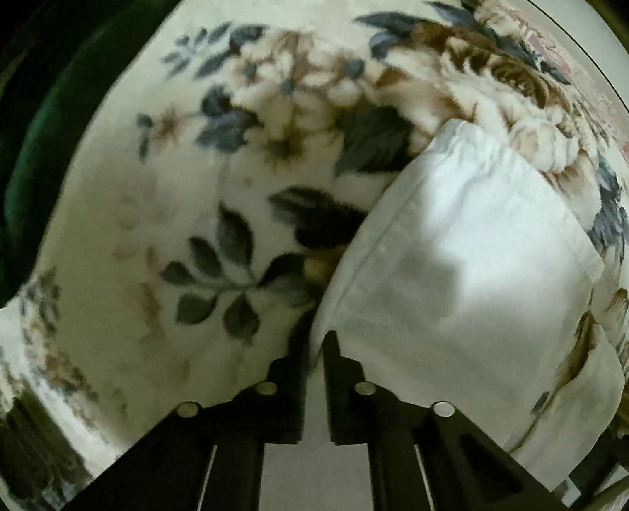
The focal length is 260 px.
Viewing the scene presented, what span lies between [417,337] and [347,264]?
4.8cm

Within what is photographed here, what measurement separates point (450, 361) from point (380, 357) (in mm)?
37

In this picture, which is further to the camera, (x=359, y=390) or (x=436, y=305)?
(x=436, y=305)

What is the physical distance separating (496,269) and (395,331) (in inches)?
2.47

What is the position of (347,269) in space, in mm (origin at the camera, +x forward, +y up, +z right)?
(102, -6, 13)

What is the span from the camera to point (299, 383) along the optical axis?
0.080 metres

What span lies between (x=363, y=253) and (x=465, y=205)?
0.057 metres

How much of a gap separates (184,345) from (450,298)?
0.131 meters

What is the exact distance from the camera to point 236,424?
0.191 ft

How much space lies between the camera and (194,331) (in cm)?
11.3

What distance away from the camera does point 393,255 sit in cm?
10.5

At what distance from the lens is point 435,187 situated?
10.4cm

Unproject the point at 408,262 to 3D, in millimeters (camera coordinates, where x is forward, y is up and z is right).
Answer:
(107, -3, 41)

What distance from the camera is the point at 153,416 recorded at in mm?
108

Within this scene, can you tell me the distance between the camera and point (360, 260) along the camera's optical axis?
10.3 cm

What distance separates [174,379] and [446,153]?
0.179 metres

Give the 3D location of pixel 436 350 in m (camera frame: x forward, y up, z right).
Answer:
(0.105, -0.044, 0.057)

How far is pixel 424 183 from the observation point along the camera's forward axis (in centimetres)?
10.4

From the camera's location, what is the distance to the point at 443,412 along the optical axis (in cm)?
6.1

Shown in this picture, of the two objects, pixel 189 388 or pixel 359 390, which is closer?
pixel 359 390
